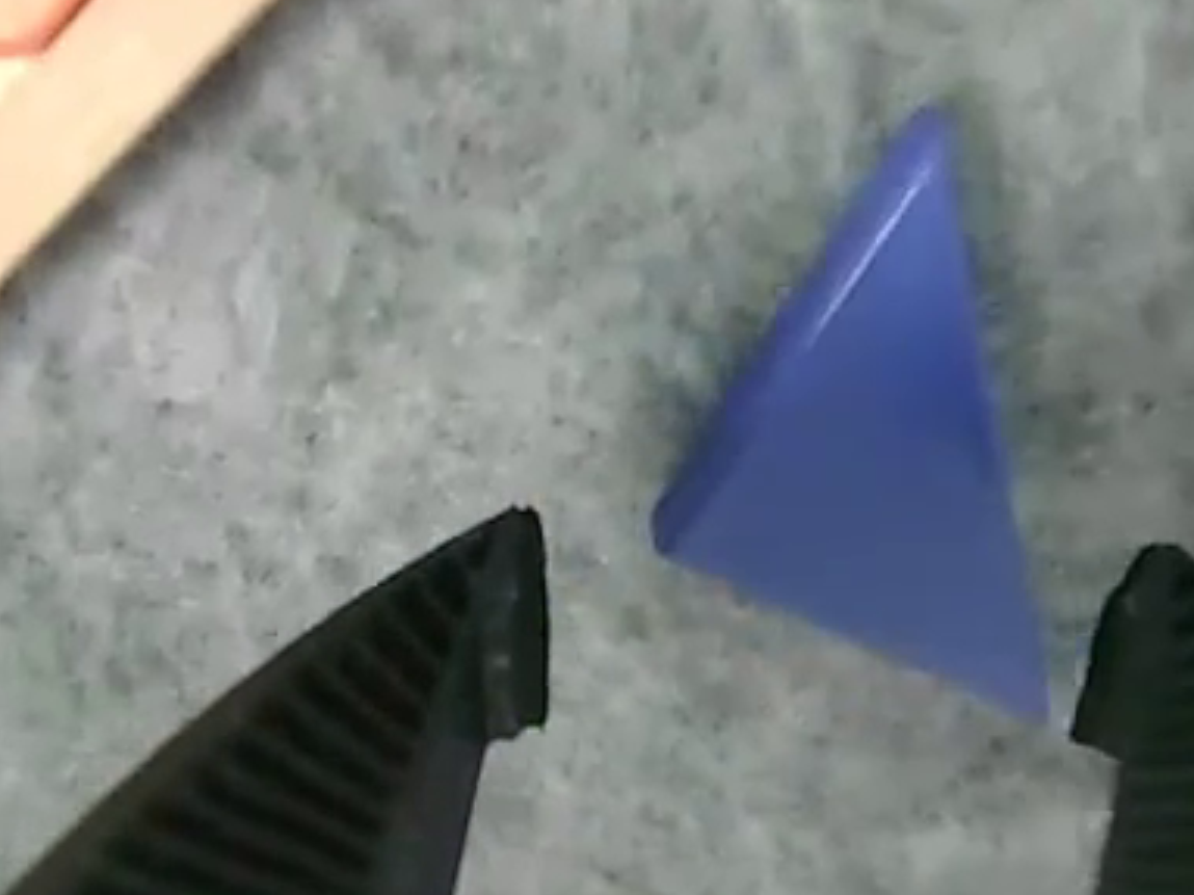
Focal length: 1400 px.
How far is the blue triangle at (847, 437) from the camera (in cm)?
13.7
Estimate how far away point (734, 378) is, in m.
0.139
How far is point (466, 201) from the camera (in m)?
0.132
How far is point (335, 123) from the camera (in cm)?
12.9
